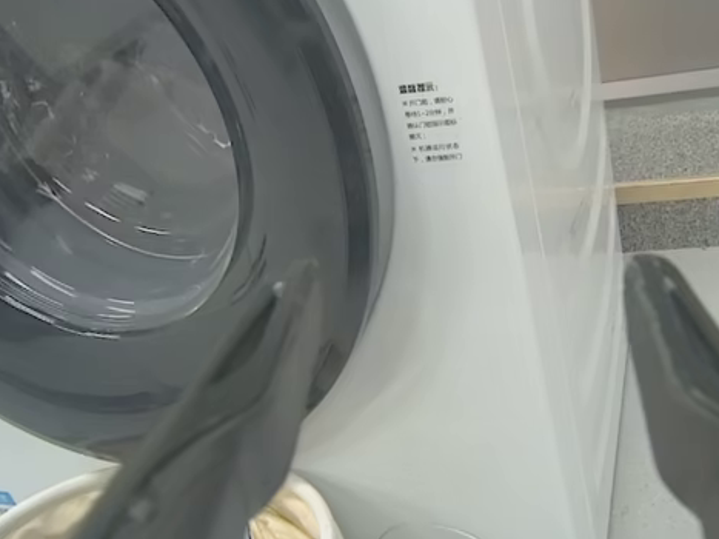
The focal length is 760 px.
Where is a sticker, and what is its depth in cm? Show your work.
Position in the image: (427, 105)
Endpoints: (424, 81), (438, 162)
Apparent size = √((438 - 424)² + (162 - 81)²) = 82 px
Physical size ≈ 4.8 cm
Distance = focal length · physical size / apparent size = 760 · 4.8 / 82 = 44.5 cm
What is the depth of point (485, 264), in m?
0.471
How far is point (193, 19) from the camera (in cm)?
42.5
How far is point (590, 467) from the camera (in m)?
0.638
